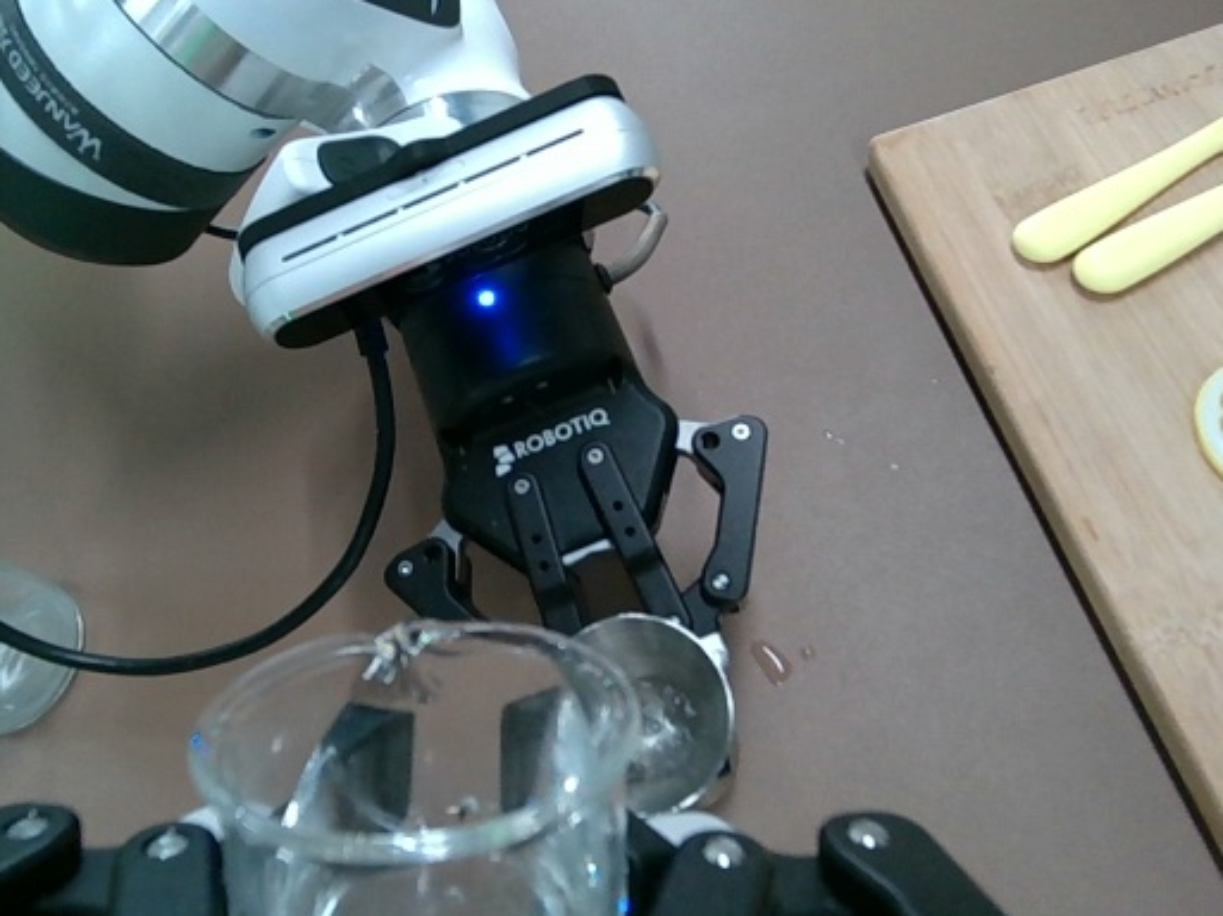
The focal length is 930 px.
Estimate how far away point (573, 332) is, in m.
0.27
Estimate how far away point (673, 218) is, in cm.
44.5
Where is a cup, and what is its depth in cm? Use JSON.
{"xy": [413, 783], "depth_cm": 14.3}
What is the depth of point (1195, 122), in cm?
37.6
